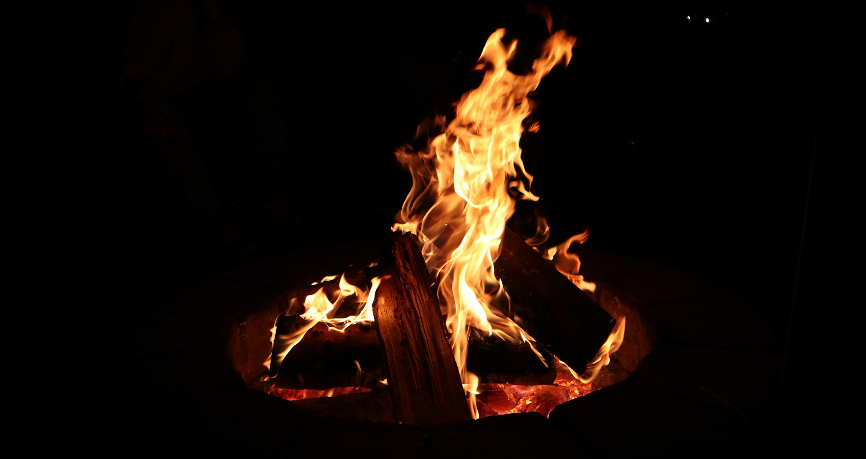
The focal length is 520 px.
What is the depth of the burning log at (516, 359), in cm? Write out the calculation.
Edge pixels: (467, 352), (556, 374)
Real span ≈ 36.0 cm
Apparent span = sqrt((556 - 467)^2 + (374 - 352)^2) = 92 px
Distance from the camera = focal length * real span / apparent span = 520 * 36.0 / 92 = 203.5 cm
